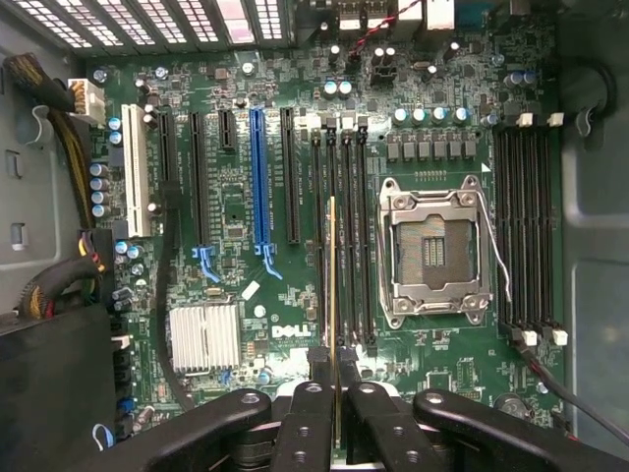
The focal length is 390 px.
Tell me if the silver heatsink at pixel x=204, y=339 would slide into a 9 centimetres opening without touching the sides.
yes
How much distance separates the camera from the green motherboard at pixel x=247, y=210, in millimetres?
It's roughly 265 millimetres from the lens.
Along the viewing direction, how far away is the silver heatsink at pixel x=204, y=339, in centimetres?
26 centimetres, roughly.
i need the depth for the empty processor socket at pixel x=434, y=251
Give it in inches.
Depth: 10 inches.
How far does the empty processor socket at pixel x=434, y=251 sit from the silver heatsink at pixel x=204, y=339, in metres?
0.17 metres or so.
